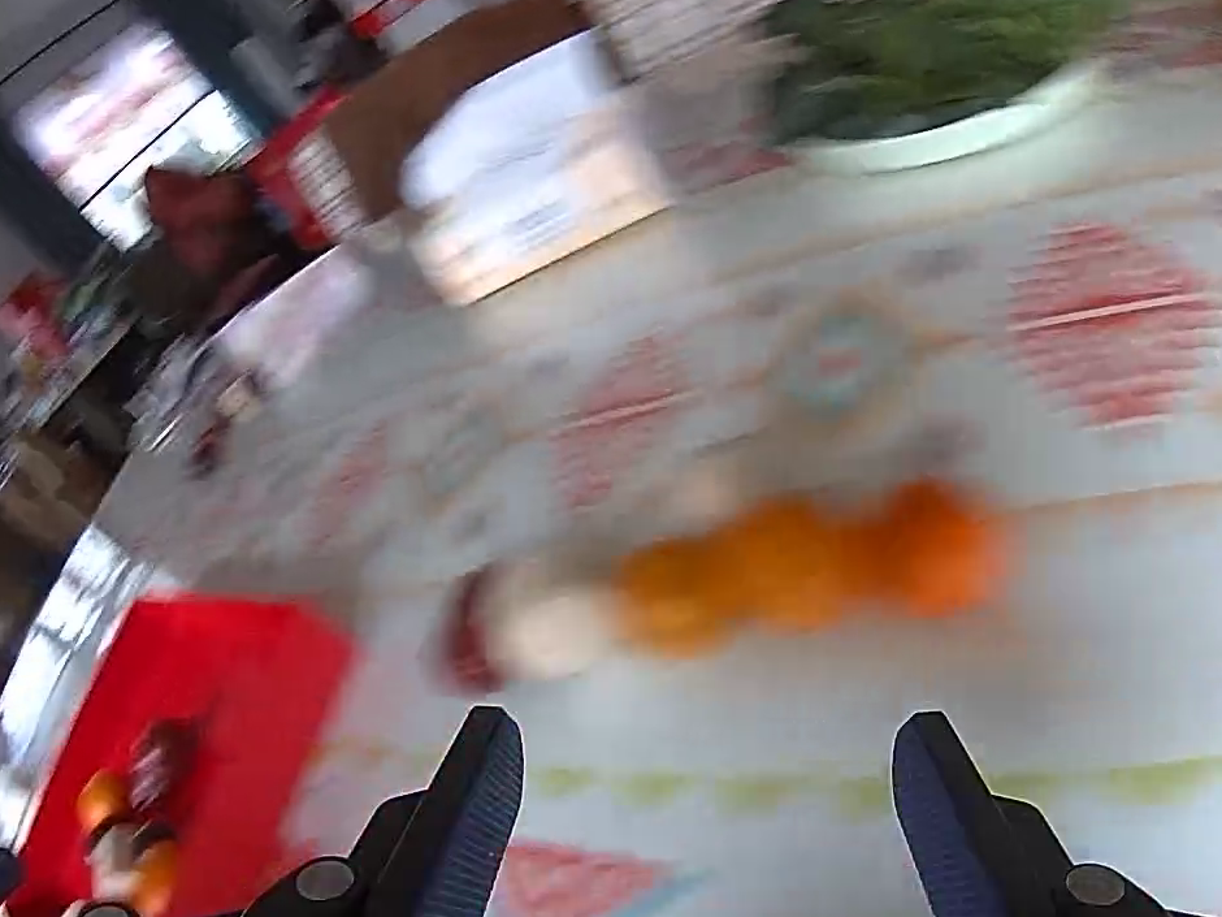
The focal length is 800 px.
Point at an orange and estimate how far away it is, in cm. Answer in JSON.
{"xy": [675, 602], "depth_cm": 19.8}
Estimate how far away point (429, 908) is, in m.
0.074
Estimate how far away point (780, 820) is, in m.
0.177
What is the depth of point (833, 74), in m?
0.321
